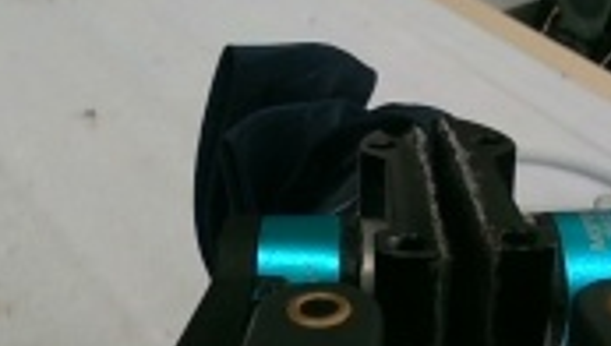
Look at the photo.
| depth at the limp dark-blue cloth seen at <284, 150> | 0.152 m. |
| distance from camera to pixel <132, 291> | 0.269 m. |
| lens-to-pixel <528, 192> distance | 0.342 m. |
| depth order pixel <75, 298> vs pixel <72, 82> - farther | Pixel <72, 82>. |
| pixel <107, 234> to pixel <323, 5> straight line | 0.230 m. |
| pixel <107, 234> range from camera | 0.289 m. |
| pixel <323, 5> z distance from camera | 0.463 m. |
